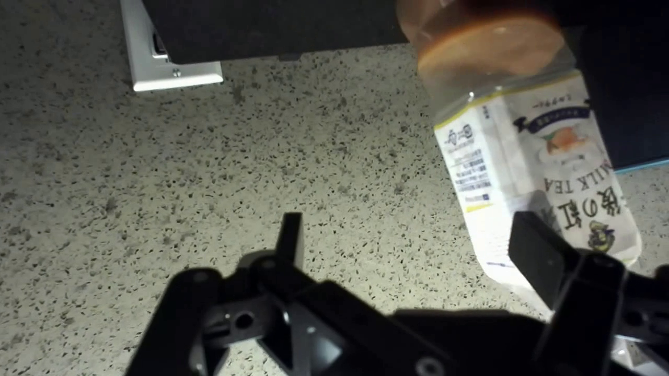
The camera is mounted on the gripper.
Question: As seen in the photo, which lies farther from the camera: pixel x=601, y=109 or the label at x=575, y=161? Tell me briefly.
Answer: Between pixel x=601, y=109 and the label at x=575, y=161, the one lying at greater depth is pixel x=601, y=109.

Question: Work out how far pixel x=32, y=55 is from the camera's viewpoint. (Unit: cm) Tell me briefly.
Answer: Pixel x=32, y=55 is at a depth of 30.2 centimetres.

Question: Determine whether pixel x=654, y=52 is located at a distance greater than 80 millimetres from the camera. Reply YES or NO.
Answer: YES

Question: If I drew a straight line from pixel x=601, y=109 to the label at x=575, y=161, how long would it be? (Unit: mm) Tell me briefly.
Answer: Between pixel x=601, y=109 and the label at x=575, y=161, the distance is 64 millimetres.

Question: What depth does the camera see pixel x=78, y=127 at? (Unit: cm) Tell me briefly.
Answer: Pixel x=78, y=127 is at a depth of 29.9 centimetres.

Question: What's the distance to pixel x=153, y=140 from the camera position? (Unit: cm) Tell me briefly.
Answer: Looking through the camera, pixel x=153, y=140 is about 30.8 centimetres away.

